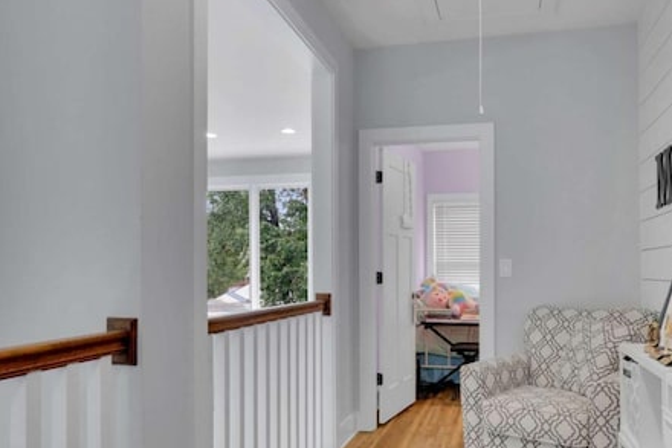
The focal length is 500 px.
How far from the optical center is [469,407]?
255cm

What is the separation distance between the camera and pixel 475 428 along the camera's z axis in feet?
8.25

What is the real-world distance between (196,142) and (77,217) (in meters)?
0.45

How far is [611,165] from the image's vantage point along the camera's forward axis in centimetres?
306

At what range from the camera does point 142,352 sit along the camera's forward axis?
1498 millimetres

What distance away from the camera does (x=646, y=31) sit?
9.39ft

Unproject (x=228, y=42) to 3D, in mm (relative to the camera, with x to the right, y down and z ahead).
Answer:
(-697, -1198, 3551)

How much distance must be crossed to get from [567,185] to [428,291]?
2000mm

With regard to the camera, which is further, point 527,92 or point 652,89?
point 527,92

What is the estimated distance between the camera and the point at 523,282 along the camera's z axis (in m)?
3.18

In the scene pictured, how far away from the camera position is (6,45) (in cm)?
169

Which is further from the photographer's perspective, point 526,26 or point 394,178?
point 394,178

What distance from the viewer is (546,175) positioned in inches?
126

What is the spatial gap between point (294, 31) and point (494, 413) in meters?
2.21

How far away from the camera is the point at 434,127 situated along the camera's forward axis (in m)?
3.43

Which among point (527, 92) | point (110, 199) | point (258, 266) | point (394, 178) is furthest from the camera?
point (258, 266)

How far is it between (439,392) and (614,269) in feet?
6.68

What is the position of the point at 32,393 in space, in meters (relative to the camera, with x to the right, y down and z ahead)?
(-0.71, 0.40, 1.25)

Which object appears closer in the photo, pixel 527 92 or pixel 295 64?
pixel 527 92

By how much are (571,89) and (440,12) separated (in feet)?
3.20

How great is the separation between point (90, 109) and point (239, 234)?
6114mm

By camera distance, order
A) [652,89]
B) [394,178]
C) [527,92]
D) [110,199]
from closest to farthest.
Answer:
[110,199] < [652,89] < [527,92] < [394,178]

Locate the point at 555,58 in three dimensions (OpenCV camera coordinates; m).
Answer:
(1.43, -1.07, 3.24)
